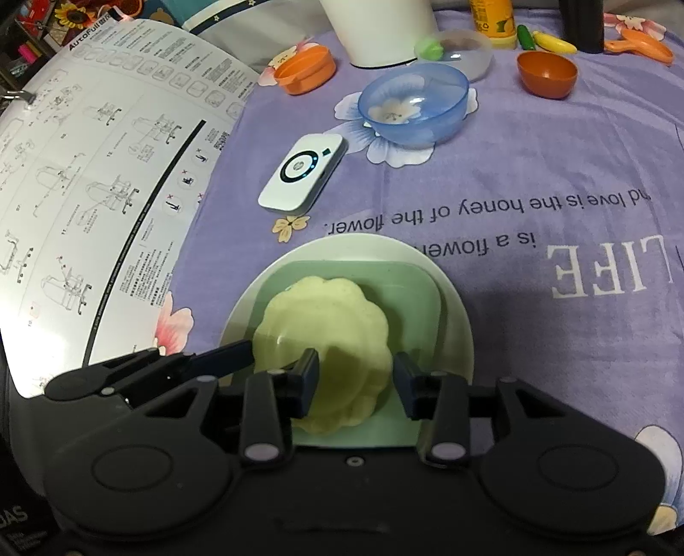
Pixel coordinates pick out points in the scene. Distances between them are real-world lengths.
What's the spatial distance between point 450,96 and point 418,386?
0.294 metres
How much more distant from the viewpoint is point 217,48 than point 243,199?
0.157 metres
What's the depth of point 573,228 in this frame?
0.185 metres
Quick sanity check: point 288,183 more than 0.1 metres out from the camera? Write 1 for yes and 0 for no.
1
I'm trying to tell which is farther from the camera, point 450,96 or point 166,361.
point 450,96
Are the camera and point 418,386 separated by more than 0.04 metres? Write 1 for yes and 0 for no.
1
